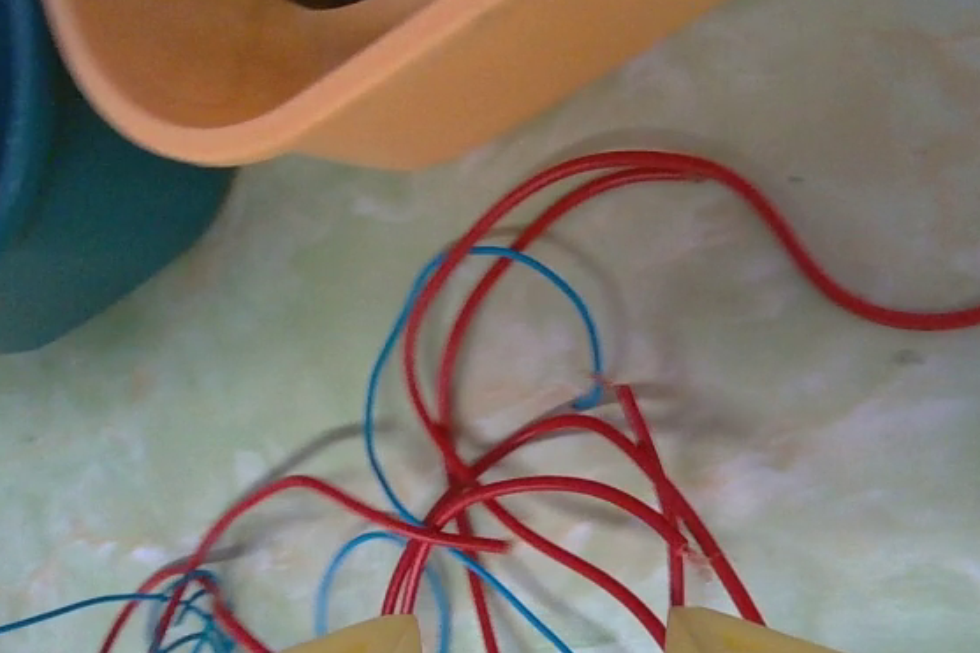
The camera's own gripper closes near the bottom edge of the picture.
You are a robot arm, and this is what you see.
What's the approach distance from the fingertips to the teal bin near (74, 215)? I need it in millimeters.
Around 90 millimeters.
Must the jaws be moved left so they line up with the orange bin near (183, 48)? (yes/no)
Yes.
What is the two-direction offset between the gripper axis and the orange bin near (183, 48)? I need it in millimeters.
78 millimeters to the left, 75 millimeters up.
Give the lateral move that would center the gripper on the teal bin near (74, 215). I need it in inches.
4.3 inches to the left.
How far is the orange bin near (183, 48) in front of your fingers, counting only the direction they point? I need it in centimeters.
Around 9.5 centimeters.
